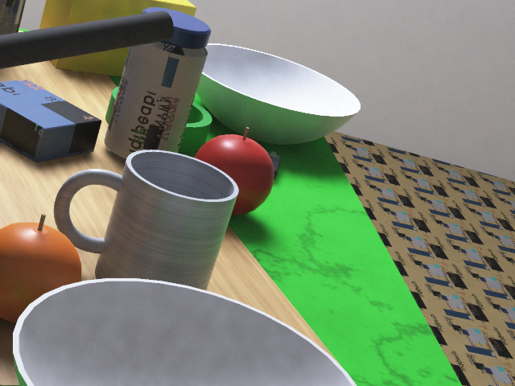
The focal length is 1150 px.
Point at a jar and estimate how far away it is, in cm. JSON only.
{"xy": [158, 89], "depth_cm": 91.2}
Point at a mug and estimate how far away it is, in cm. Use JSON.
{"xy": [156, 218], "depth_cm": 70.4}
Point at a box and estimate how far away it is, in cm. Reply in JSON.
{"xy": [43, 123], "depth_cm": 88.6}
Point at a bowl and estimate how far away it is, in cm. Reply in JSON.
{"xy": [274, 89], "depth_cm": 119.9}
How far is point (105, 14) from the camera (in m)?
1.11
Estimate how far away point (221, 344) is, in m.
0.66
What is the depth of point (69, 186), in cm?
71.8
